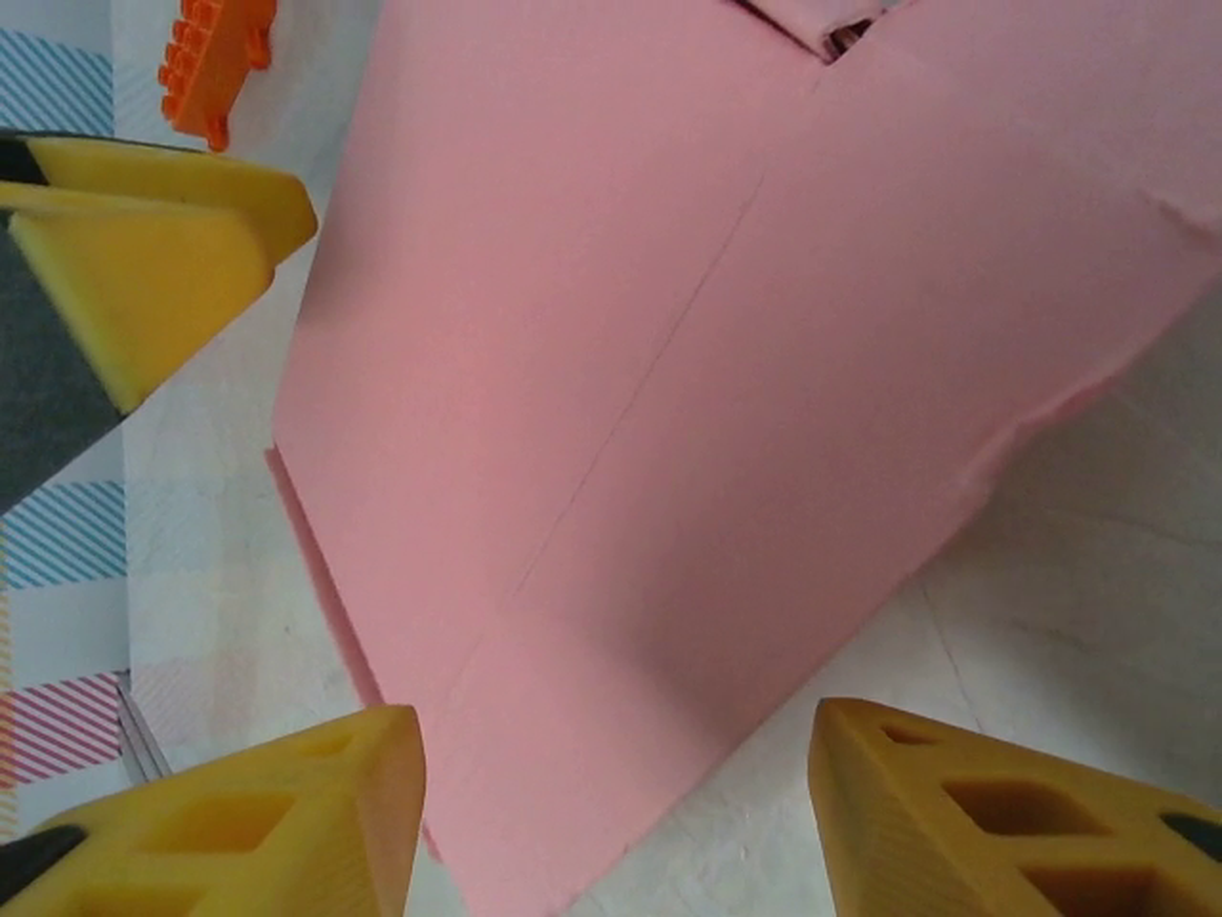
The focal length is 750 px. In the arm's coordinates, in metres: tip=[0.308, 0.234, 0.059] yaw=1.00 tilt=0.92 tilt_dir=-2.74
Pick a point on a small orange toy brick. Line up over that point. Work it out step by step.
Small orange toy brick: at (222, 37)
Where the gripper would land: (822, 669)
Error right in the picture ≈ -0.264 m
Error up in the picture ≈ 0.215 m
Picture right, in the arm's axes = (cos(yaw), sin(yaw)) = (cos(1.00), sin(1.00)) = (0.540, 0.841)
Picture up, in the arm's axes = (-sin(yaw), cos(yaw)) = (-0.841, 0.540)
Move = error right · picture right + error up · picture up = -0.264 · (0.540, 0.841) + 0.215 · (-0.841, 0.540) = (-0.323, -0.106) m
New position = tip + move = (0.308, 0.234) + (-0.323, -0.106) = (-0.015, 0.128) m
Length of the move = √((-0.323)² + (-0.106)²) = 0.340 m
Lined up to begin with (within 0.02 m)? 0.340 ≥ 0.02, so no
